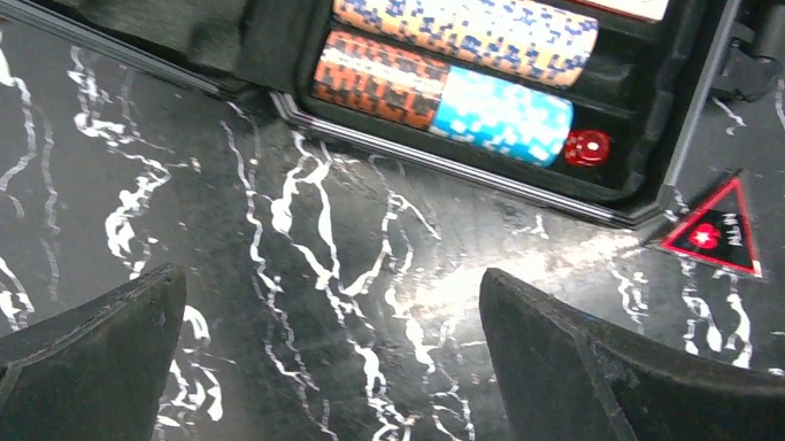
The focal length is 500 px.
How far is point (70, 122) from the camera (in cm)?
31.8
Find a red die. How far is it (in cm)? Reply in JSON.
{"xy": [589, 144], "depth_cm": 27.7}
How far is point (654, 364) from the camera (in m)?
0.08
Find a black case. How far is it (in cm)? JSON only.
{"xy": [254, 44], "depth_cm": 24.9}
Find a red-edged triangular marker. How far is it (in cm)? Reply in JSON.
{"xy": [710, 237], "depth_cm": 29.4}
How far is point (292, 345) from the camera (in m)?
0.32
